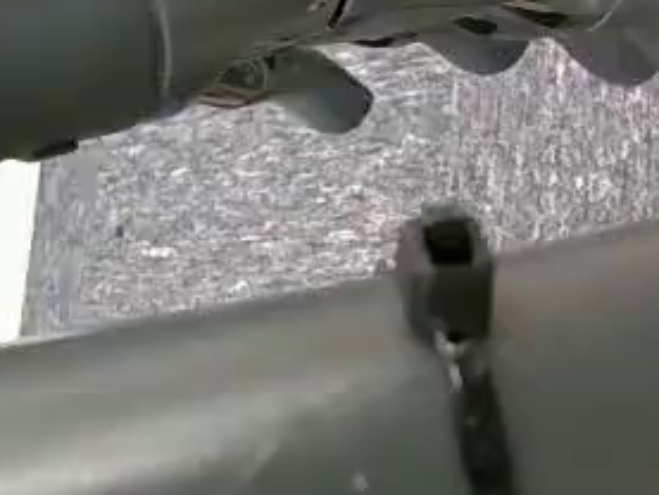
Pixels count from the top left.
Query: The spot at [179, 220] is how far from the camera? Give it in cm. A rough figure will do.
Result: The spot at [179, 220] is at a depth of 101 centimeters.
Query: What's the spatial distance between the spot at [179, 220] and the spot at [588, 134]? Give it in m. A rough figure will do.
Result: The actual distance between the spot at [179, 220] and the spot at [588, 134] is close to 0.44 meters.
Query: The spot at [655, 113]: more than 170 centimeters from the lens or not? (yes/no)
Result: No.
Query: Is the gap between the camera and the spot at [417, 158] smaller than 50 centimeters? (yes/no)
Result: No.
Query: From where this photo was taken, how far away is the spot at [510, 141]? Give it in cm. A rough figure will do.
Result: The spot at [510, 141] lies at roughly 76 centimeters from the camera.
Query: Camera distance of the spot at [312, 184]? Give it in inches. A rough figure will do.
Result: From the viewpoint of this photo, the spot at [312, 184] is 35 inches away.
